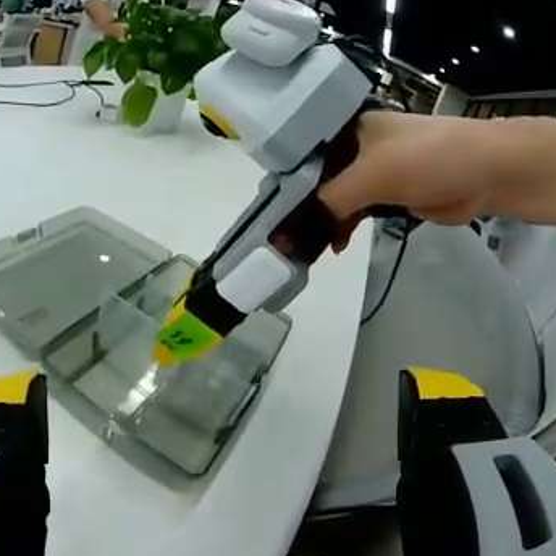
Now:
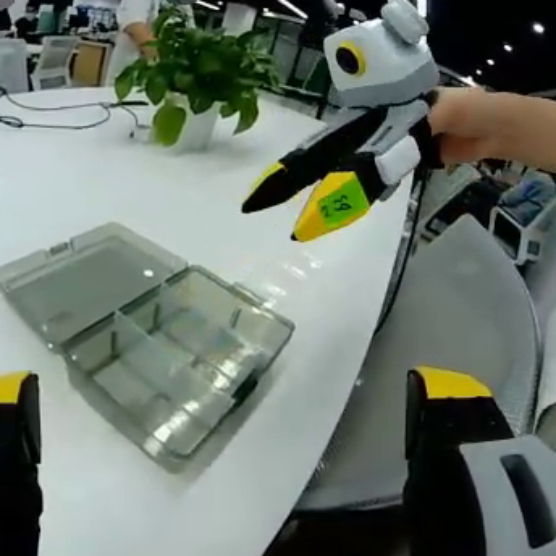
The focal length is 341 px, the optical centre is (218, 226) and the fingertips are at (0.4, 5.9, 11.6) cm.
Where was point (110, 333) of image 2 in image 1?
[92, 333]
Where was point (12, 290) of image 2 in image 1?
out of view
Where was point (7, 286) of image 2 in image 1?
out of view
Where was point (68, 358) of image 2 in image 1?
[46, 363]
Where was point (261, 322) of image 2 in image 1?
[256, 318]
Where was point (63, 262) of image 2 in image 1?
[31, 251]
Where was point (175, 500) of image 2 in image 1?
[180, 520]
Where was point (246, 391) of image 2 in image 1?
[253, 397]
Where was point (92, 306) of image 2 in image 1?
[68, 301]
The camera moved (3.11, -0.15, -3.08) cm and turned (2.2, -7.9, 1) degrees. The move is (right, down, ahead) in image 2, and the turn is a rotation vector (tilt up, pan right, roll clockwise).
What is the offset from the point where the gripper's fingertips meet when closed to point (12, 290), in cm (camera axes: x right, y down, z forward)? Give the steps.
Same point in image 1: out of view, so can't triangulate
Depth by eye ≈ 25.6 cm
Right of the camera ≈ -18.1 cm
Down from the camera ≈ 5.6 cm
Offset = (right, down, depth) - fingertips = (-18.1, 5.6, 25.6) - (0.4, 5.9, 11.6) = (-18.5, -0.3, 14.0) cm
Between the fingers? no
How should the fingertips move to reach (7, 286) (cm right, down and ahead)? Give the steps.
Same point in image 1: out of view, so can't triangulate
Depth by eye ≈ 25.6 cm
Right of the camera ≈ -18.7 cm
Down from the camera ≈ 5.3 cm
Offset = (right, down, depth) - fingertips = (-18.7, 5.3, 25.6) - (0.4, 5.9, 11.6) = (-19.1, -0.6, 14.0) cm
Between the fingers? no
